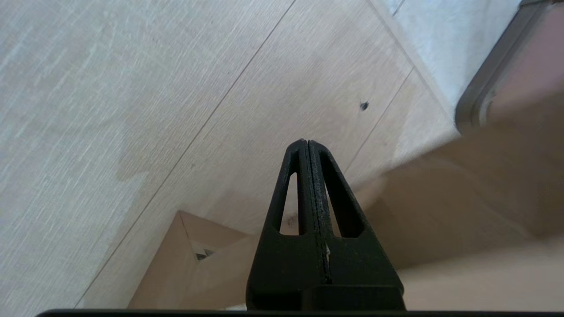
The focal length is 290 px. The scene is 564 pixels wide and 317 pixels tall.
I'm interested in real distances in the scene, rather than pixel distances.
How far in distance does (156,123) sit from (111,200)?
0.302ft

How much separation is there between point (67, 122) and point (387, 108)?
41.4 centimetres

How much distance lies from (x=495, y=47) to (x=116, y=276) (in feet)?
2.234

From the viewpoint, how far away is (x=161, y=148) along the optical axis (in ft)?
1.013

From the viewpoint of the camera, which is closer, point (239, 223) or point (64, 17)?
point (64, 17)

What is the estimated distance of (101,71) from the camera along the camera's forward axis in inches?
10.65

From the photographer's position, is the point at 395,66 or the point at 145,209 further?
the point at 395,66

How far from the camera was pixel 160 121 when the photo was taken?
0.303 m

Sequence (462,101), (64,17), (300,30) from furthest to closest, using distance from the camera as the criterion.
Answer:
(462,101) > (300,30) > (64,17)

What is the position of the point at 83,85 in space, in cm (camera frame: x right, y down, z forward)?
(-18.6, -7.2, 26.6)

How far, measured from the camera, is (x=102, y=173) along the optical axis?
288 millimetres

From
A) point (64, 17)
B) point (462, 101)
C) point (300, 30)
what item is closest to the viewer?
point (64, 17)

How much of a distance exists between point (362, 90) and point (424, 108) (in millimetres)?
144

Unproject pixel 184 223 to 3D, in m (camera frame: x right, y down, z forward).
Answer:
(-0.102, 0.066, 0.301)

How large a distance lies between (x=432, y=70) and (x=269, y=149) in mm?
315

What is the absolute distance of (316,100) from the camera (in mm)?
385

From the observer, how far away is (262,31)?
0.333 metres

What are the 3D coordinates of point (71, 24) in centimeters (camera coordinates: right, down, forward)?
(-18.8, -12.3, 25.3)

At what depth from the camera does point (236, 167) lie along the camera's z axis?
354mm

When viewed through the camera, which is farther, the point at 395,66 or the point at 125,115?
the point at 395,66

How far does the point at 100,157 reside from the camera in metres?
0.285

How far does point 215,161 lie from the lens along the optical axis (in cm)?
34.0

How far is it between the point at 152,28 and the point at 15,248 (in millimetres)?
248
